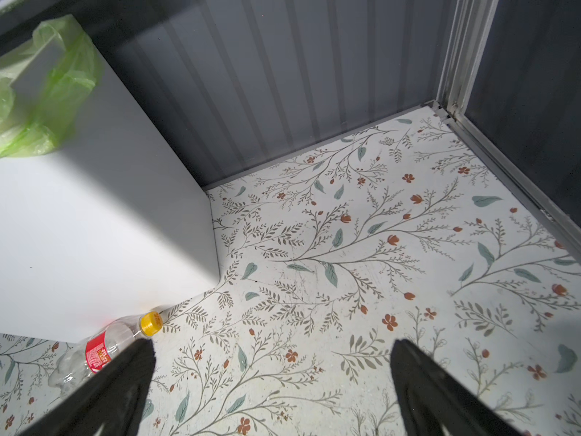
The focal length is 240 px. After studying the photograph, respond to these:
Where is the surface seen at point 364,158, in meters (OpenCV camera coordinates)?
(0.131, -0.100, 0.449)

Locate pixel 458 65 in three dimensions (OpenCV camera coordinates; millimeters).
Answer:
(289, -247, 439)

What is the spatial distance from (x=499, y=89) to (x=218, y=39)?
1.439ft

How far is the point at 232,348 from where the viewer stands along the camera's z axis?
1.111 feet

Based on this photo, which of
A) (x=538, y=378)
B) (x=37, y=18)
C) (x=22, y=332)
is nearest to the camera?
(x=538, y=378)

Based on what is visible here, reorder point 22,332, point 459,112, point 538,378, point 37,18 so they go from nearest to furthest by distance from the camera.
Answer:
1. point 538,378
2. point 37,18
3. point 22,332
4. point 459,112

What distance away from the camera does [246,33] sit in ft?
1.159

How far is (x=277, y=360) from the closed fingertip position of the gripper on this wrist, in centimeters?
25.4

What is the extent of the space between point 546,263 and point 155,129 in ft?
1.742

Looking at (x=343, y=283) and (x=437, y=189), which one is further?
(x=437, y=189)

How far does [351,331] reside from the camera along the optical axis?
31.3 centimetres

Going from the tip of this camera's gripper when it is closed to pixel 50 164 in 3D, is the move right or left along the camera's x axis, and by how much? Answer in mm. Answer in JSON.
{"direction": "left", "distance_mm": 173}

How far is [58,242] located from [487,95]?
627 millimetres

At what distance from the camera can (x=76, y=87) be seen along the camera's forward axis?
0.645 ft

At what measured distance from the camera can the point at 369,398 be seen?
276 millimetres

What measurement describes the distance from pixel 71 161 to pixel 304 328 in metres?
0.301

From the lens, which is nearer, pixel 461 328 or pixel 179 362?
pixel 461 328

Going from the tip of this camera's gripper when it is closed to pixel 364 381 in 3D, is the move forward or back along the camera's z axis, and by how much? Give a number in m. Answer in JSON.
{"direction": "forward", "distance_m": 0.189}

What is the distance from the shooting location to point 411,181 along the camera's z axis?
0.400 m

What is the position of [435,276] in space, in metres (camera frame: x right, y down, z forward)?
(0.180, 0.068, 0.321)

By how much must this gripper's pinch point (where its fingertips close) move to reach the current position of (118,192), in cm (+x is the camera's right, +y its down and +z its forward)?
(-15.7, -7.2, 12.7)

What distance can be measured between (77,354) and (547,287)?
0.593 metres

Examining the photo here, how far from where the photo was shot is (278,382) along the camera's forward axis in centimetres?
30.5

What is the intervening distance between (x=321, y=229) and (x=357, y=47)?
28.4cm

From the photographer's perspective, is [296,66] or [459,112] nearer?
[296,66]

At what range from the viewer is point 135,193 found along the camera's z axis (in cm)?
25.0

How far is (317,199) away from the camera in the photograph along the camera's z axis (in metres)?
0.431
